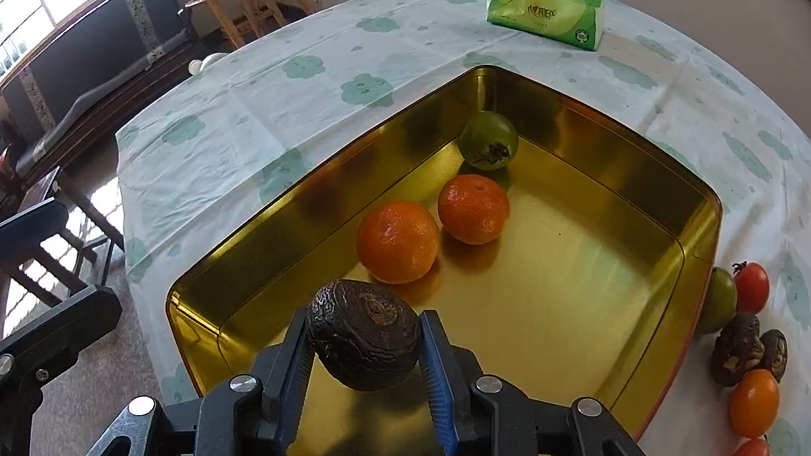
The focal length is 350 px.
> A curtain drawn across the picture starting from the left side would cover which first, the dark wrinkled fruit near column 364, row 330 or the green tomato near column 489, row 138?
the dark wrinkled fruit
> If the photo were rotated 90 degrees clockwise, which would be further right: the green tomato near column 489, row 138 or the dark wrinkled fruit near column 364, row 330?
the green tomato
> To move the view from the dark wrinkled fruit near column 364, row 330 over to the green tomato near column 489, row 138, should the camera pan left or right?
right
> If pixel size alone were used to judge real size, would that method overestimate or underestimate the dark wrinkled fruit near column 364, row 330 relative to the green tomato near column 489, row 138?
overestimate
